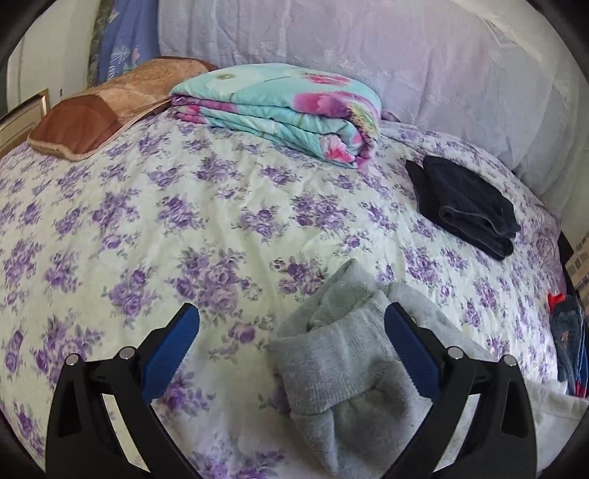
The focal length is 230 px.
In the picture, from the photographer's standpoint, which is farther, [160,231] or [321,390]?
[160,231]

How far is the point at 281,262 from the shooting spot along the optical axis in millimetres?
212

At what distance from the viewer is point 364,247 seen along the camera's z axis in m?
0.248

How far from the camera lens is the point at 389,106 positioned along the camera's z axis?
605mm

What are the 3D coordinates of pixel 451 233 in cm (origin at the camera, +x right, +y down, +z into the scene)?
(30.5, -1.7, 35.3)

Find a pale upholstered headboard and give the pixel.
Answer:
(405, 48)

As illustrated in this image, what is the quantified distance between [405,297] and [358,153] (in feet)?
0.958

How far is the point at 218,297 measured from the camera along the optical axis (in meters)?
0.176

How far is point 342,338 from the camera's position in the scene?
122mm

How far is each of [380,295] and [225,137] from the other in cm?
35.6

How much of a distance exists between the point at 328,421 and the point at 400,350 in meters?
0.054

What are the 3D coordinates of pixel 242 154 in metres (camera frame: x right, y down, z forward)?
(-0.074, -0.135, 0.326)

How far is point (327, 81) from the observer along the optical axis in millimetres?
447

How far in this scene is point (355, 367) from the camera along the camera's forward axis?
0.110m

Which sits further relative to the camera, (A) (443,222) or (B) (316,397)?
(A) (443,222)

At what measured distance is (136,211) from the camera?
0.207 meters

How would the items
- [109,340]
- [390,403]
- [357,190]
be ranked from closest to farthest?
[390,403] → [109,340] → [357,190]

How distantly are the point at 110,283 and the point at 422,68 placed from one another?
2.888 feet
